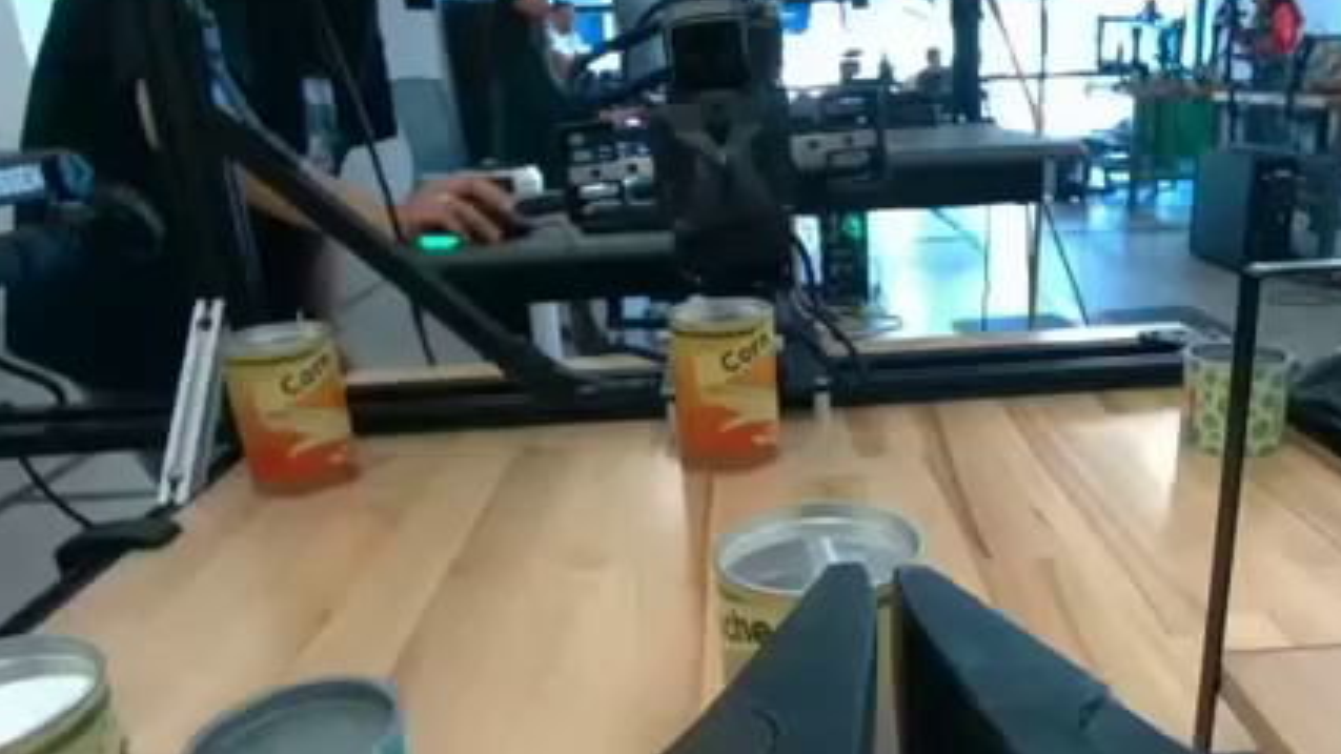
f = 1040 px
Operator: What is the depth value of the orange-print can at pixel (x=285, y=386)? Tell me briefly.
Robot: Looks like 61.9 cm.
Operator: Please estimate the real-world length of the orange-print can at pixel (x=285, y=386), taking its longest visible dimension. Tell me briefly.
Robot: 10.3 cm end to end.
